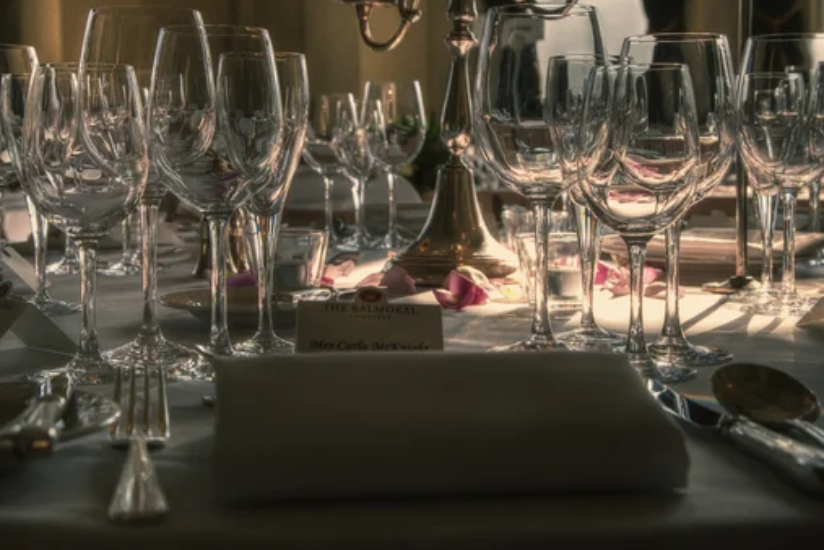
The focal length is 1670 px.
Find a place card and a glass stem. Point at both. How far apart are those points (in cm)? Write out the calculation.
Place card: at (368, 326), depth: about 98.2 cm
Glass stem: at (218, 287), depth: about 107.4 cm
Offset in the image plane: about 10.0 cm
Depth offset = 107.4 - 98.2 = 9.2 cm
Straight-line distance = sqrt(offset in the image plane^2 + depth offset^2) = sqrt(10.0^2 + 9.2^2) = 13.6 cm
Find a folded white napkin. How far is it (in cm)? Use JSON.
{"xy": [439, 425], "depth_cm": 78.3}
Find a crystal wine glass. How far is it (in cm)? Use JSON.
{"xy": [137, 54], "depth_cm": 111.6}
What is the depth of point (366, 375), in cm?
81.4
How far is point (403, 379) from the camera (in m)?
0.813
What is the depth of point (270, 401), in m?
0.788
